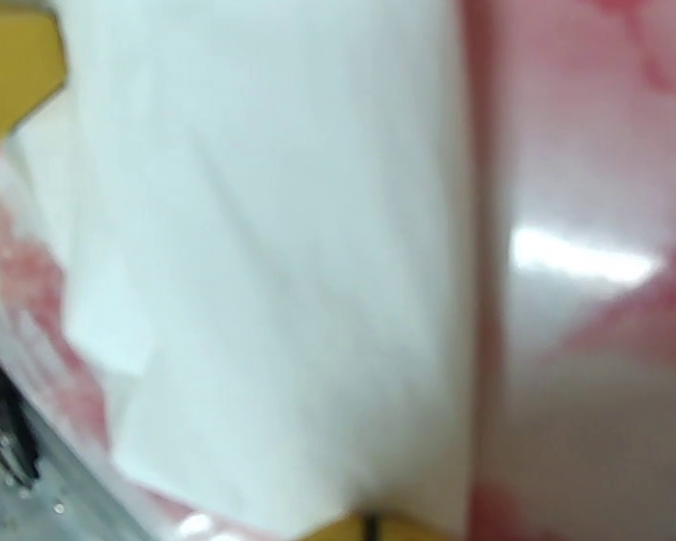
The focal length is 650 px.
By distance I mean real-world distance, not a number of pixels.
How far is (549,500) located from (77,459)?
23.5cm

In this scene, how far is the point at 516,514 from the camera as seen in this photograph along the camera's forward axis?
0.080 metres

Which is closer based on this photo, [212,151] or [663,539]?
[663,539]

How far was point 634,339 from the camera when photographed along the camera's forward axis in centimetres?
5.9

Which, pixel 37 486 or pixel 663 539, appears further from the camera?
pixel 37 486

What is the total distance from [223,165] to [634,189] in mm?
52

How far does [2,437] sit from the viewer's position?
14.30 inches

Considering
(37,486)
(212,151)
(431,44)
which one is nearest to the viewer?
(431,44)

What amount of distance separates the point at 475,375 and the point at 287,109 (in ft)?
0.125

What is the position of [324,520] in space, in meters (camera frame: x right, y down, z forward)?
(-0.002, 0.038, 0.094)

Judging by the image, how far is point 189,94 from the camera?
84mm

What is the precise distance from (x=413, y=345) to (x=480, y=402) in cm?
1.3

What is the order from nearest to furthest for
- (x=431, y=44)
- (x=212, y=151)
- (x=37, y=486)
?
(x=431, y=44) → (x=212, y=151) → (x=37, y=486)

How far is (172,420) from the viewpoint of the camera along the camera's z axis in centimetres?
11.8

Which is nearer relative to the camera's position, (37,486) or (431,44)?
(431,44)

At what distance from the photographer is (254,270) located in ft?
0.281

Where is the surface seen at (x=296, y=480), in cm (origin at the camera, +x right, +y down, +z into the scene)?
(-0.7, 3.2, 9.5)

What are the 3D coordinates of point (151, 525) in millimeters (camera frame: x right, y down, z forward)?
(-67, 90, 207)

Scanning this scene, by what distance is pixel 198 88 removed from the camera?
8.2 cm

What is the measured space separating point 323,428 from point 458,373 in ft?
0.075

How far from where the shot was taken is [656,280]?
0.183 feet

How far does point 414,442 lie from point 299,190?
0.112 ft

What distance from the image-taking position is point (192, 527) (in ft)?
0.576
